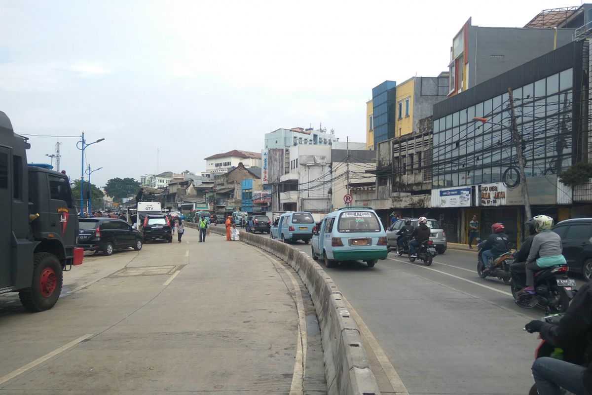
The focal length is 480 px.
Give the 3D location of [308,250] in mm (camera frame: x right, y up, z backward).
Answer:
(620, -2591, -23734)

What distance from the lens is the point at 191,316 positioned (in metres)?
8.80

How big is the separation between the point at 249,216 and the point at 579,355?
56.3 metres

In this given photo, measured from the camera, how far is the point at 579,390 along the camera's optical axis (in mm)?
2980

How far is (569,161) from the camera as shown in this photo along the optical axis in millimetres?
22844

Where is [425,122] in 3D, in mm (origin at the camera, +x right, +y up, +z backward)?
(10323, 5935, -38219)

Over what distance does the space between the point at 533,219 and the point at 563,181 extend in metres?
15.8

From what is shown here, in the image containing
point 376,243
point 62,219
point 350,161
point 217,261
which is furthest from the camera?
point 350,161

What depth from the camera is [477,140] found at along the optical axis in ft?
101

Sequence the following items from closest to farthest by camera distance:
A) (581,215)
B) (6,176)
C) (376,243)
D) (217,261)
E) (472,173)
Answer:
(6,176)
(376,243)
(217,261)
(581,215)
(472,173)

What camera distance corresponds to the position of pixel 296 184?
233ft

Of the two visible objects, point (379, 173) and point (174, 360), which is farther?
point (379, 173)

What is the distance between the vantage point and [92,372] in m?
5.64

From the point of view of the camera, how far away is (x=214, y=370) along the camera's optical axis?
5711 millimetres

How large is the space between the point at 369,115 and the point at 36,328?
54.4 metres

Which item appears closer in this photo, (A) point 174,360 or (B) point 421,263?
(A) point 174,360

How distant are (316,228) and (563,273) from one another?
10.1 metres

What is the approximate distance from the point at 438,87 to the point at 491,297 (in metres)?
42.6

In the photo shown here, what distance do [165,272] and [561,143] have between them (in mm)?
19347

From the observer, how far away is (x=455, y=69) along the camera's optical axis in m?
39.1

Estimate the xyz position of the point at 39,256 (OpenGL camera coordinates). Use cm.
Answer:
(-496, -115, -930)

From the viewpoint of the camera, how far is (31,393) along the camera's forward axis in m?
5.00

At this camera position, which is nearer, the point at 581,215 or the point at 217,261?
the point at 217,261
